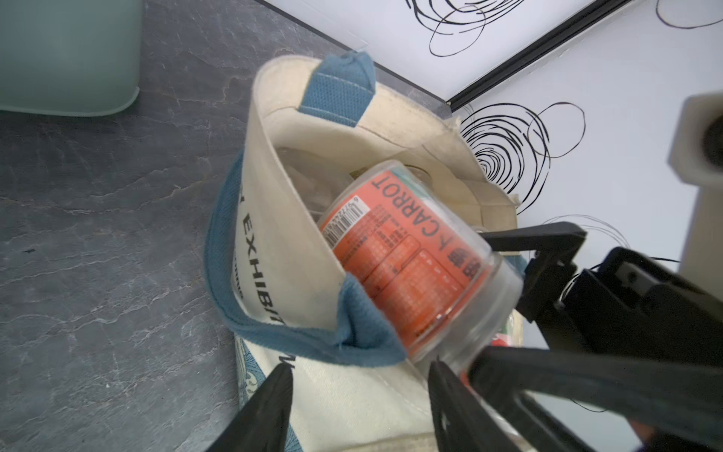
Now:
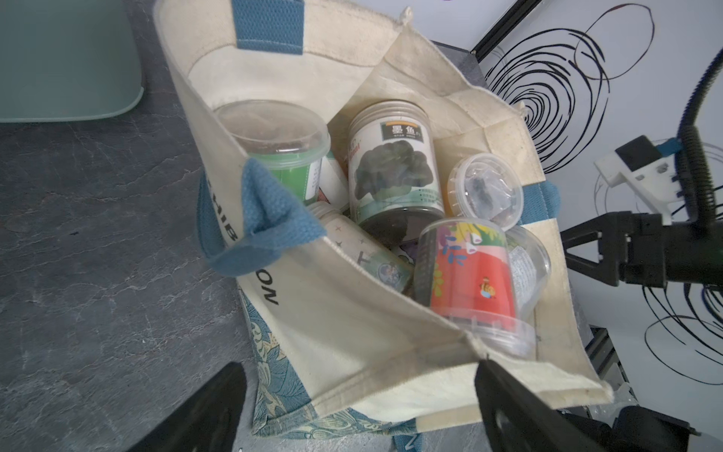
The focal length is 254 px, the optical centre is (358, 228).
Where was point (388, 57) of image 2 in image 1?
[427, 145]
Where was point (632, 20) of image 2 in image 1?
[571, 116]
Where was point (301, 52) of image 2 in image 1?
[354, 125]
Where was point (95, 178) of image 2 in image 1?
[64, 184]
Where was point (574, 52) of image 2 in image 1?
[528, 128]
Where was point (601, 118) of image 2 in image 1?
[541, 187]
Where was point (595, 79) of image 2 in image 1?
[541, 154]
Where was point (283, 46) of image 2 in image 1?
[340, 118]
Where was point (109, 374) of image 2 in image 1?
[59, 428]
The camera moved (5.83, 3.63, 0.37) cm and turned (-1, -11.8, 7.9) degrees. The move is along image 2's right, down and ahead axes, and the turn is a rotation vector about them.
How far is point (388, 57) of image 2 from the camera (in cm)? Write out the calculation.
Same point in image 1: (427, 145)
Lens distortion: small, but non-square pixels can throw off triangulation
Depth by eye ≈ 16.4 cm
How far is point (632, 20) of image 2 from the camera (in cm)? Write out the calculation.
Same point in image 1: (571, 116)
Lens distortion: small, but non-square pixels can throw off triangulation
Depth by eye ≈ 47.6 cm
